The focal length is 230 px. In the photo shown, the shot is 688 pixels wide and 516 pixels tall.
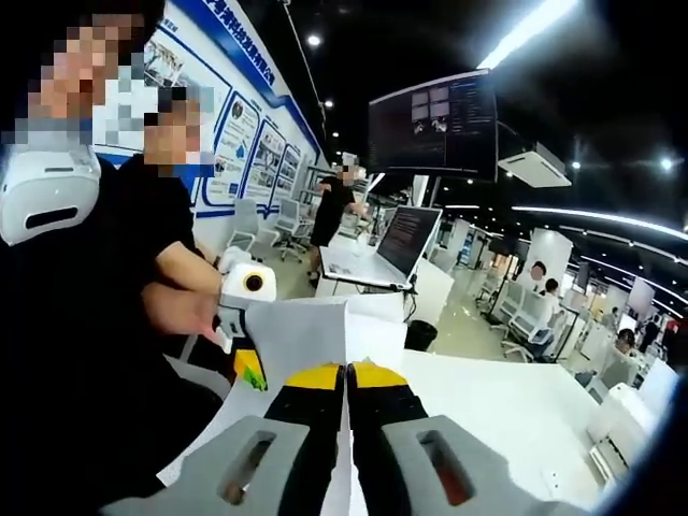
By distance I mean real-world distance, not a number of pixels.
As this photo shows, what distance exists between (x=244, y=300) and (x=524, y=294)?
324.6cm

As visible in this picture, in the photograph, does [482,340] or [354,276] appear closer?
[354,276]

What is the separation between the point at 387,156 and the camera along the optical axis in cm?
81.0

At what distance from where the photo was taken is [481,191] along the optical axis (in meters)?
4.171

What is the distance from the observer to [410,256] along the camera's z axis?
0.668 metres

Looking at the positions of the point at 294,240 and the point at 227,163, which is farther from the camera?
the point at 294,240

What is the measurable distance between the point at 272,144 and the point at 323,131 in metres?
2.304

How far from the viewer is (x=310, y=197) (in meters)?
5.078

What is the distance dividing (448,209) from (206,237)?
4.827 m

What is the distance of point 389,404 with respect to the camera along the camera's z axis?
0.229ft

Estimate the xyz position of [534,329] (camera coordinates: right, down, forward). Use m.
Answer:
(2.301, 0.831, 1.932)

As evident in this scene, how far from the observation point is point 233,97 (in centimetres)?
144.4

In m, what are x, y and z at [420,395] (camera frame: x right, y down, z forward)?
(0.159, 0.282, 0.398)

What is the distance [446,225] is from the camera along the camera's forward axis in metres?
4.843

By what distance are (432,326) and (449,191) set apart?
373.7 centimetres

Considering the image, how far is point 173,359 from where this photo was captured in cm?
37.2

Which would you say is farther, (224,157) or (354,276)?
(224,157)

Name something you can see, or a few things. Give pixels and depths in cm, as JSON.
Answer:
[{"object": "dark hanging screen", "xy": [433, 122], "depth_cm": 59.1}]
